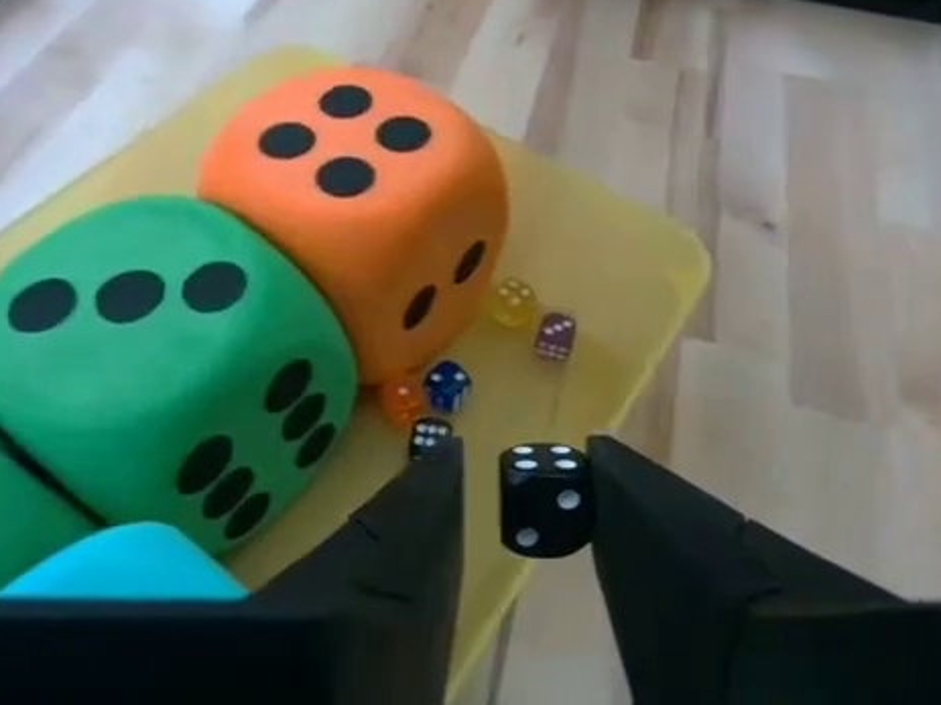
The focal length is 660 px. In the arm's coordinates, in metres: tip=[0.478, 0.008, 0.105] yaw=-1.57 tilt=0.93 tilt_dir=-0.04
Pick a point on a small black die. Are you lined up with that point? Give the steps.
Small black die: at (539, 496)
Going straight down, the gripper lands at: (530, 459)
Gap right in the picture ≈ 0.001 m
Gap up in the picture ≈ -0.008 m
Picture right, in the arm's axes = (cos(yaw), sin(yaw)) = (cos(-1.57), sin(-1.57)) = (0.001, -1.000)
Picture up, in the arm's axes = (-sin(yaw), cos(yaw)) = (1.000, 0.001)
Move = gap right × picture right + gap up × picture up = 0.001 × (0.001, -1.000) + (-0.008) × (1.000, 0.001) = (-0.008, -0.001) m
New position = tip + move = (0.478, 0.008) + (-0.008, -0.001) = (0.470, 0.007) m
Distance to move = √((-0.008)² + (-0.001)²) = 0.008 m
Lined up (within 0.02 m)? 0.008 < 0.02, so yes
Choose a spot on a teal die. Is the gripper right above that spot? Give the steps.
Teal die: at (118, 569)
Going straight down, the gripper lands at: (530, 459)
Gap right in the picture ≈ -0.076 m
Gap up in the picture ≈ -0.011 m
Picture right, in the arm's axes = (cos(yaw), sin(yaw)) = (cos(-1.57), sin(-1.57)) = (0.001, -1.000)
Picture up, in the arm's axes = (-sin(yaw), cos(yaw)) = (1.000, 0.001)
Move = gap right × picture right + gap up × picture up = -0.076 × (0.001, -1.000) + (-0.011) × (1.000, 0.001) = (-0.011, 0.076) m
New position = tip + move = (0.478, 0.008) + (-0.011, 0.076) = (0.467, 0.084) m
Distance to move = √((-0.011)² + 0.076²) = 0.077 m
Lined up (within 0.02 m)? 0.077 ≥ 0.02, so no
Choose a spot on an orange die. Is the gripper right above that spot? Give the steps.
Orange die: at (354, 177)
Going straight down, the gripper lands at: (530, 459)
Gap right in the picture ≈ -0.042 m
Gap up in the picture ≈ 0.102 m
Picture right, in the arm's axes = (cos(yaw), sin(yaw)) = (cos(-1.57), sin(-1.57)) = (0.001, -1.000)
Picture up, in the arm's axes = (-sin(yaw), cos(yaw)) = (1.000, 0.001)
Move = gap right × picture right + gap up × picture up = -0.042 × (0.001, -1.000) + 0.102 × (1.000, 0.001) = (0.102, 0.042) m
New position = tip + move = (0.478, 0.008) + (0.102, 0.042) = (0.580, 0.050) m
Distance to move = √(0.102² + 0.042²) = 0.110 m
Lined up (within 0.02 m)? 0.110 ≥ 0.02, so no
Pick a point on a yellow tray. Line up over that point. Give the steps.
Yellow tray: at (629, 259)
Going straight down, the gripper lands at: (530, 459)
Gap right in the picture ≈ 0.049 m
Gap up in the picture ≈ 0.109 m
Picture right, in the arm's axes = (cos(yaw), sin(yaw)) = (cos(-1.57), sin(-1.57)) = (0.001, -1.000)
Picture up, in the arm's axes = (-sin(yaw), cos(yaw)) = (1.000, 0.001)
Move = gap right × picture right + gap up × picture up = 0.049 × (0.001, -1.000) + 0.109 × (1.000, 0.001) = (0.109, -0.049) m
New position = tip + move = (0.478, 0.008) + (0.109, -0.049) = (0.587, -0.041) m
Distance to move = √(0.109² + (-0.049)²) = 0.120 m
Lined up already (within 0.02 m)? 0.120 ≥ 0.02, so no
